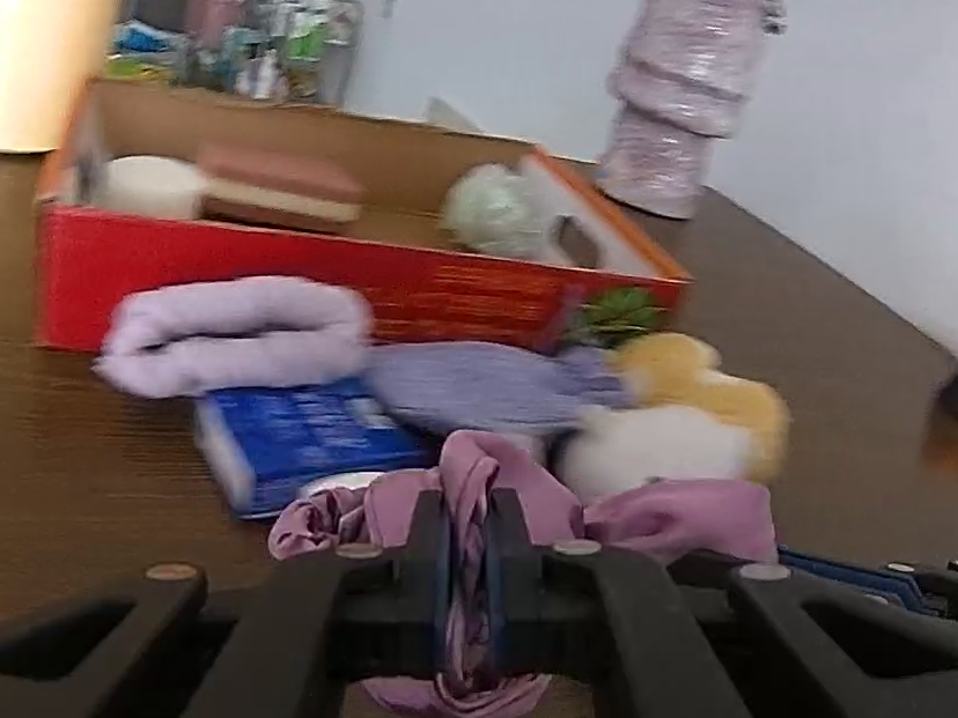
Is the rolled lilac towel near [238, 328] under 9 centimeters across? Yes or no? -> Yes
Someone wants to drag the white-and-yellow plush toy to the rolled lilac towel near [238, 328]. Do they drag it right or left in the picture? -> Left
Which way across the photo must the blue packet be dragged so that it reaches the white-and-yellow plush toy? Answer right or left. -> Right
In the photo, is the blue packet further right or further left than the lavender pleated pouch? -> Left
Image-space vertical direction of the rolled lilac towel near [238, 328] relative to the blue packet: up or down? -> Up
